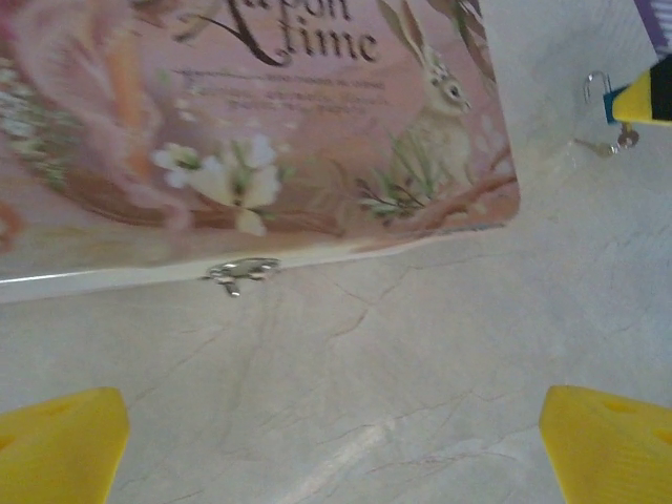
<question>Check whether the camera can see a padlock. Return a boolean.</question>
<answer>true</answer>
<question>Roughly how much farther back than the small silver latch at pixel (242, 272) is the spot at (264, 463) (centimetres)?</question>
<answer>about 6.0 cm</answer>
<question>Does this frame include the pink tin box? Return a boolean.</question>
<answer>true</answer>
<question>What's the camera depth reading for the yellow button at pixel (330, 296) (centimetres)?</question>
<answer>not in this picture</answer>
